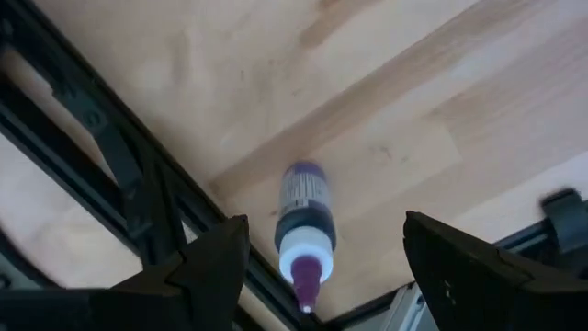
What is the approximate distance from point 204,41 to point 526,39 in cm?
21.9

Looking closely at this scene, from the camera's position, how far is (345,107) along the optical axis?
222 millimetres

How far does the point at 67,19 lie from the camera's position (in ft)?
0.669

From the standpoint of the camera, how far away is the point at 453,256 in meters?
0.078

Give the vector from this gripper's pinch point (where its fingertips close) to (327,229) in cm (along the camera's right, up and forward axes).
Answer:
(0.8, -1.7, 6.8)

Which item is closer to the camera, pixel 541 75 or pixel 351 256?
pixel 541 75

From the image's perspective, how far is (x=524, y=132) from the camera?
223mm

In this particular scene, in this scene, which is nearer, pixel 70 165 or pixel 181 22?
pixel 181 22

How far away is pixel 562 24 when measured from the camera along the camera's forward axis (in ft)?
0.631

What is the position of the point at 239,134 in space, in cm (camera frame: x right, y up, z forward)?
(-4.5, 2.7, 23.5)

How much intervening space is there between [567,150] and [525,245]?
8.5cm

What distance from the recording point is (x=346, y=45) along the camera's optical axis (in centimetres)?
20.5

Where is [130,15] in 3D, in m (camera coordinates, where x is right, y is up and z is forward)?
(-0.114, 0.105, 0.202)

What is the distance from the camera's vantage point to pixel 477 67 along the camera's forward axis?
0.205 meters

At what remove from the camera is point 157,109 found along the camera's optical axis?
0.749ft

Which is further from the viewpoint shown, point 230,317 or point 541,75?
point 541,75

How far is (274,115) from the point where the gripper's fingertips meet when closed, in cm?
13.5

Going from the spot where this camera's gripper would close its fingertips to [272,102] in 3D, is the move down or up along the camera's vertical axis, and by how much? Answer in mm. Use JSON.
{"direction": "up", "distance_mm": 68}

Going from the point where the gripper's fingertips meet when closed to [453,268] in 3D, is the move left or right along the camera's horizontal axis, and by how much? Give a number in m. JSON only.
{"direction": "right", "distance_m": 0.031}

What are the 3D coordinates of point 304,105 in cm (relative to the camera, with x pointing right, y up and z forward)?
(0.6, 4.7, 22.4)

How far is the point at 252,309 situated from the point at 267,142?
0.174 m

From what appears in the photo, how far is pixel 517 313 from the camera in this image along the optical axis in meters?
0.059

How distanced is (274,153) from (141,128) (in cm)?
10.5

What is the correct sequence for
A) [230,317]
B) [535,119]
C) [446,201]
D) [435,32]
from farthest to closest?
[446,201] > [535,119] > [435,32] > [230,317]

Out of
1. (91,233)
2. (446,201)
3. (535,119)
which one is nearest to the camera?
(535,119)

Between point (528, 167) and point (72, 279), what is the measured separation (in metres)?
0.440
